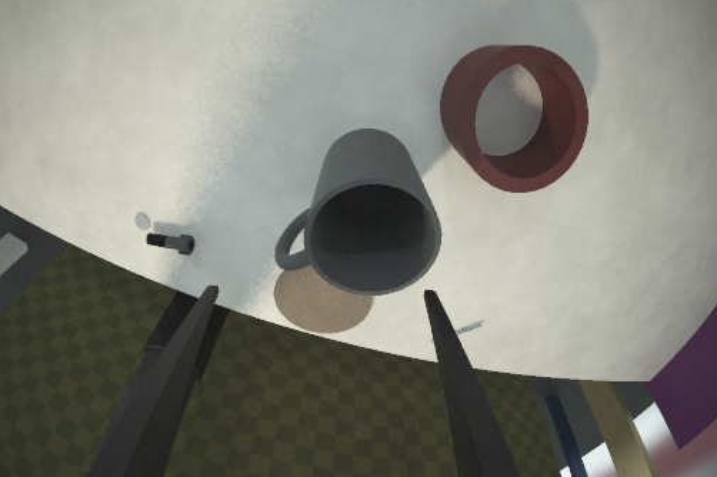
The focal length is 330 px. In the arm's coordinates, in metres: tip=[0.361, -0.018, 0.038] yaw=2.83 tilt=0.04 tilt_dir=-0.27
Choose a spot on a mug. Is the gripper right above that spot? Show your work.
Mug: at (366, 219)
Going straight down, the gripper lands at: (335, 185)
Gap right in the image ~ 0.024 m
Gap up in the image ~ -0.022 m
Image right, in the arm's axes = (cos(yaw), sin(yaw)) = (cos(2.83), sin(2.83)) = (-0.952, 0.307)
Image up, in the arm's axes = (-sin(yaw), cos(yaw)) = (-0.307, -0.952)
Move = gap right * image right + gap up * image up = 0.024 * (-0.952, 0.307) + (-0.022) * (-0.307, -0.952) = (-0.016, 0.028) m
Goal = tip + move = (0.361, -0.018) + (-0.016, 0.028) = (0.345, 0.010) m
Distance to move = sqrt((-0.016)**2 + 0.028**2) = 0.032 m
Lined up (within 0.02 m)? 0.032 >= 0.02, so no
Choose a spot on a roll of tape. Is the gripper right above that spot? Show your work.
Roll of tape: at (550, 133)
Going straight down, the gripper lands at: (335, 185)
Gap right in the image ~ 0.160 m
Gap up in the image ~ 0.058 m
Image right, in the arm's axes = (cos(yaw), sin(yaw)) = (cos(2.83), sin(2.83)) = (-0.952, 0.307)
Image up, in the arm's axes = (-sin(yaw), cos(yaw)) = (-0.307, -0.952)
Move = gap right * image right + gap up * image up = 0.160 * (-0.952, 0.307) + 0.058 * (-0.307, -0.952) = (-0.170, -0.006) m
Goal = tip + move = (0.361, -0.018) + (-0.170, -0.006) = (0.191, -0.024) m
Distance to move = sqrt((-0.170)**2 + (-0.006)**2) = 0.170 m
Lined up (within 0.02 m)? 0.170 >= 0.02, so no
